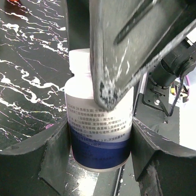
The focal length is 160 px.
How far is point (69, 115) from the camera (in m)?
0.112
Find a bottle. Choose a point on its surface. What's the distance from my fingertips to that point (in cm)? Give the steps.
Where the fingertips would meet: pixel (100, 120), depth: about 14.9 cm
Bottle: pixel (98, 123), depth: about 10.1 cm
Ahead = object depth - fingertip depth = 10.1 - 14.9 = -4.8 cm
Right of the fingertips: about 0.0 cm
Down from the fingertips: about -0.4 cm
Straight-line distance = sqrt(ahead^2 + right^2 + down^2) = sqrt((-4.8)^2 + 0.0^2 + (-0.4)^2) = 4.8 cm
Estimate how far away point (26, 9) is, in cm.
48.8
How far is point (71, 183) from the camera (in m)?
0.271
